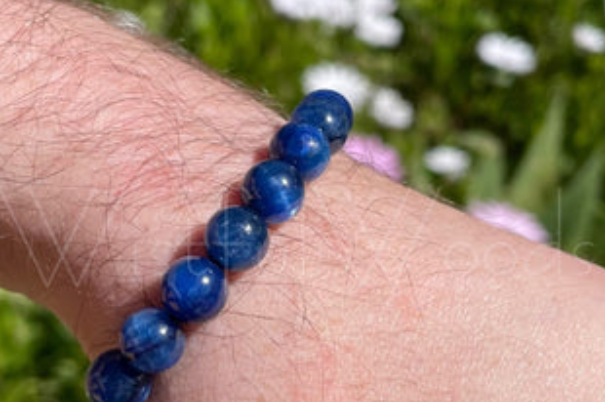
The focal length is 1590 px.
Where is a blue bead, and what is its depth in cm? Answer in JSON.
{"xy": [194, 289], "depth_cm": 24.4}
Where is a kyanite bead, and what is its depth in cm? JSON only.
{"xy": [237, 239], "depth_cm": 24.7}
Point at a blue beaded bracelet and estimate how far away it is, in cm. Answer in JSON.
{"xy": [211, 285], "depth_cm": 24.5}
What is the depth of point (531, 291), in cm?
25.5
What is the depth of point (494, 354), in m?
0.25
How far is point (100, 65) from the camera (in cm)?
27.6
